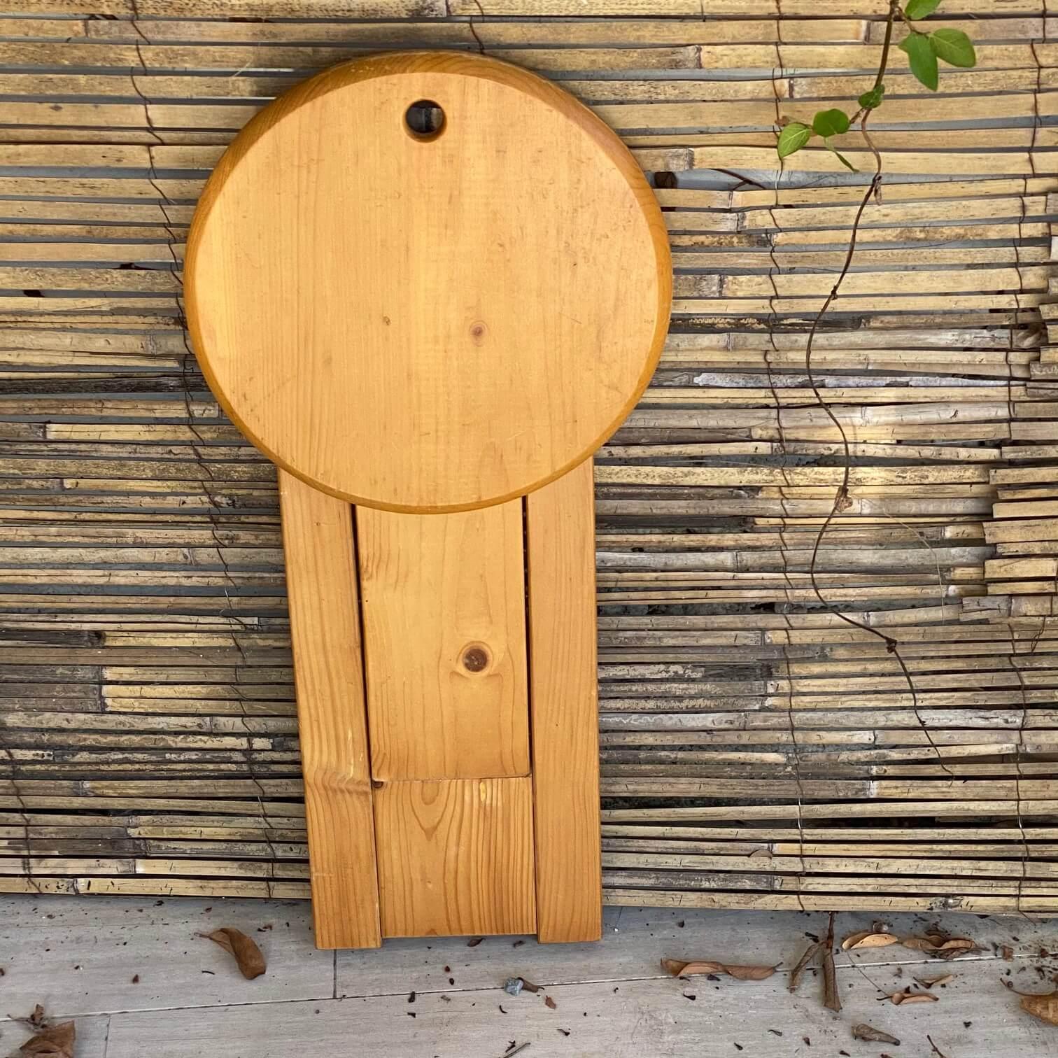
Is the breadth of the wooden slat at (564, 704) smaller than 0.063 feet? Reply YES or NO.
NO
How long is the folded wooden stool at (434, 464) physically? A rough figure will do. Say it as you would aloud.
two feet
Could a parallel gripper set to 0.08 feet close around the wooden leg at (330, 712)? Reply YES or NO.
NO
Depth estimate for the folded wooden stool at (434, 464), please. A rough figure will do. Say it as you would aloud.
four feet
